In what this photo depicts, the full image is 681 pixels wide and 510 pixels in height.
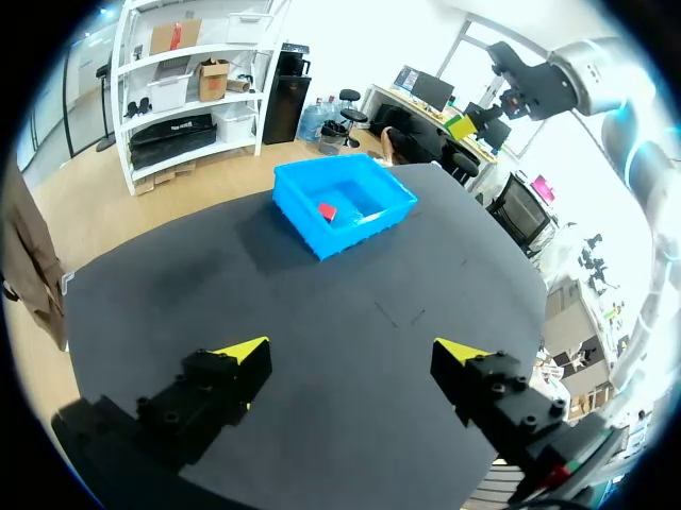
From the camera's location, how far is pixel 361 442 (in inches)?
7.99

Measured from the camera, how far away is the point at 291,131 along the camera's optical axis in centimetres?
179.1

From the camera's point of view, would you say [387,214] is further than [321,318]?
Yes

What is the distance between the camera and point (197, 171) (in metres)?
1.297

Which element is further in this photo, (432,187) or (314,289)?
(432,187)

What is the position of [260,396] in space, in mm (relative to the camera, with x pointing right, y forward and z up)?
(-103, 205, -156)

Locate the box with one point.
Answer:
(348,237)

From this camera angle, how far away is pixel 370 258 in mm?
383

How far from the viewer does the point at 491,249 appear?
0.572 meters

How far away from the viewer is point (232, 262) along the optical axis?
0.290 m

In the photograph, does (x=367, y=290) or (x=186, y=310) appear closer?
(x=186, y=310)

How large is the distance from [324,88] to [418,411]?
2509 millimetres

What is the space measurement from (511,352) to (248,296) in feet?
1.687

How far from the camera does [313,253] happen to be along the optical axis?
1.143 feet

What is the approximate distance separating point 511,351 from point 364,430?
1.200ft

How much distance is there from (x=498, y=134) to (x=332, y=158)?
102.05 inches

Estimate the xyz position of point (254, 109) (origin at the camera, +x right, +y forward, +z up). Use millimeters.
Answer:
(-774, 1390, 1213)

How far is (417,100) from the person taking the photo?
6.849ft
